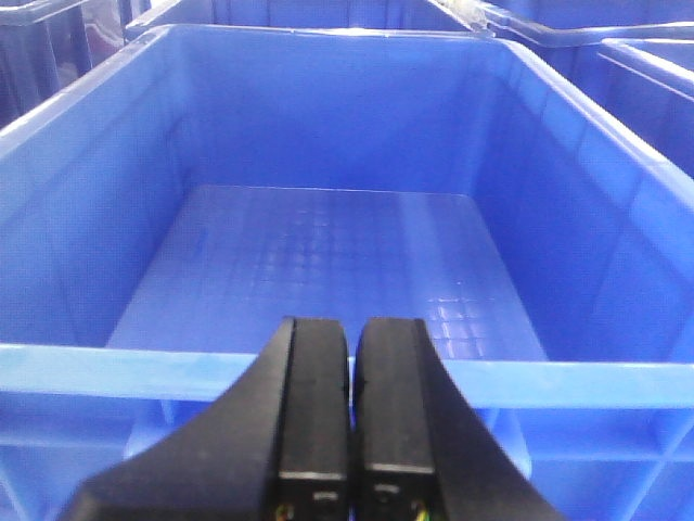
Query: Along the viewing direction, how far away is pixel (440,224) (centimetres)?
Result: Pixel (440,224) sits about 51.3 centimetres away.
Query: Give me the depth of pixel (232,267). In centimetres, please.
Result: Pixel (232,267) sits about 44.5 centimetres away.
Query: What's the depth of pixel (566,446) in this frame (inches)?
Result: Its depth is about 6.0 inches.
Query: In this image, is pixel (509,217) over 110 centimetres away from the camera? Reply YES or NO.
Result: NO
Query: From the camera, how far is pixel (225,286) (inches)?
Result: Looks like 16.7 inches.
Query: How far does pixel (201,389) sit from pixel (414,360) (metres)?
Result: It comes to 0.059 metres.
